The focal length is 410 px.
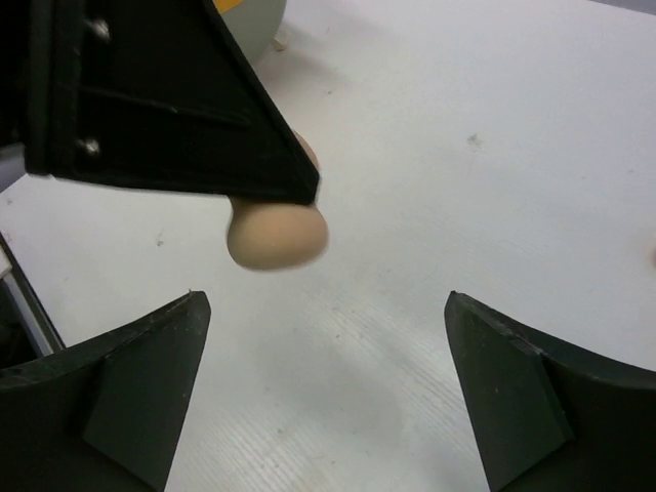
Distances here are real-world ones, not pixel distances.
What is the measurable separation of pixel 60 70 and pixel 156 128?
2.6 cm

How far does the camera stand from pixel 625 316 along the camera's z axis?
30.1 cm

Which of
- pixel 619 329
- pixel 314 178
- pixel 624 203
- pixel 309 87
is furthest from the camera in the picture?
pixel 309 87

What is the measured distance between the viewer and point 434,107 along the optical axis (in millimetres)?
453

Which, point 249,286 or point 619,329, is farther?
point 249,286

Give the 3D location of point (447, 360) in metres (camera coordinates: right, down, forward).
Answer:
(0.096, 0.091, 0.315)

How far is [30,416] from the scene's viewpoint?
2.48 inches

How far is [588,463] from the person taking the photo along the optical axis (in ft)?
0.22

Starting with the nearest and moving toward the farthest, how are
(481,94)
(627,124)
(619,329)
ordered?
1. (619,329)
2. (627,124)
3. (481,94)

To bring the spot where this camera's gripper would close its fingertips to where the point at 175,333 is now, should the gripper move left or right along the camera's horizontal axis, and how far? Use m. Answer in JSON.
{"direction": "left", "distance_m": 0.044}

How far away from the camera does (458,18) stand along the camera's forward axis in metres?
0.52

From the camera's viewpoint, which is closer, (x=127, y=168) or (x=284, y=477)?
(x=127, y=168)

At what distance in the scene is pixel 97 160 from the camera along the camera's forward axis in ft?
0.36

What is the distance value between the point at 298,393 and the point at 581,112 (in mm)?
386

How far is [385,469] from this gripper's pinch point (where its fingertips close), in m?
0.20

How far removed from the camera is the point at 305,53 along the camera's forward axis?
55.7 cm

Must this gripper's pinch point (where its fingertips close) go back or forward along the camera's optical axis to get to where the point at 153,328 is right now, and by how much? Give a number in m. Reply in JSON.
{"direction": "back", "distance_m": 0.043}

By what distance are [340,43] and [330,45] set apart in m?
0.01

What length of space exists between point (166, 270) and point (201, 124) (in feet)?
1.10

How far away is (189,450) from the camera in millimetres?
326

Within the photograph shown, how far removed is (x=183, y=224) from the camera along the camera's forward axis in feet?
1.48

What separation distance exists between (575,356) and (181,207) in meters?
0.44

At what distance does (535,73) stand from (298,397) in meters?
0.42

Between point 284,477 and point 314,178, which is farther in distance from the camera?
point 284,477

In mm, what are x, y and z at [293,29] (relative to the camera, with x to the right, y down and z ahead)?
(-46, -319, 595)

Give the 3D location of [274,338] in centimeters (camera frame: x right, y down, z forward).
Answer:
(-4.5, 8.4, 35.8)

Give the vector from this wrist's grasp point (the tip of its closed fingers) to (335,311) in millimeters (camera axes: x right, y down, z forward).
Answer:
(10, 38, 209)
